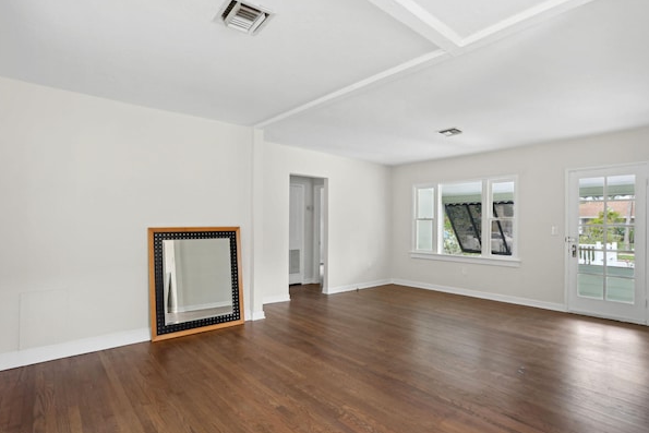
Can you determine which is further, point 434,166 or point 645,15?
point 434,166

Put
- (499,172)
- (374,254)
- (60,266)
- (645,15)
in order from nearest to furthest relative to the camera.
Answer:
(645,15) < (60,266) < (499,172) < (374,254)

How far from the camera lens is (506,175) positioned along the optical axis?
592 centimetres

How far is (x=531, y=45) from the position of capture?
2.51m

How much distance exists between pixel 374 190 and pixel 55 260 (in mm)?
5525

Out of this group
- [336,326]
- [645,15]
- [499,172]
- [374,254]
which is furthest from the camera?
[374,254]

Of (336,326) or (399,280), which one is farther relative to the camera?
(399,280)

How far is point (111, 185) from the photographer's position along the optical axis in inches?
145

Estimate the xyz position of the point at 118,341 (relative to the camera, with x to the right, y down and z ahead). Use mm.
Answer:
(-2182, 1328, 3653)

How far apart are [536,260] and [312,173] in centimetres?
394

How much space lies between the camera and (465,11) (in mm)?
2117

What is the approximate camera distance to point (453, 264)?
6.61 m

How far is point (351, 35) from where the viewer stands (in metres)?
2.41

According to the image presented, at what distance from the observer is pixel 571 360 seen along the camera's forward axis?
11.0 feet

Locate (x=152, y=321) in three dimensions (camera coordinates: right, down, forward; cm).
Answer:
(-192, 117, 385)

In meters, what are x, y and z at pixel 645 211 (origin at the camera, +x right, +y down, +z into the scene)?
(4.24, -0.07, 4.59)

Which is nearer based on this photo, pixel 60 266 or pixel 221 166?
pixel 60 266

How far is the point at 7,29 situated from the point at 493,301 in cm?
674

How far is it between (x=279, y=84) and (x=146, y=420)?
288 centimetres

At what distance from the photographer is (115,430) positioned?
219cm

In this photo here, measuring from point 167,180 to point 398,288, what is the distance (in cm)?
484

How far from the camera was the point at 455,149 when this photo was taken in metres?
5.95

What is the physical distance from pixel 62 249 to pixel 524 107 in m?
5.00
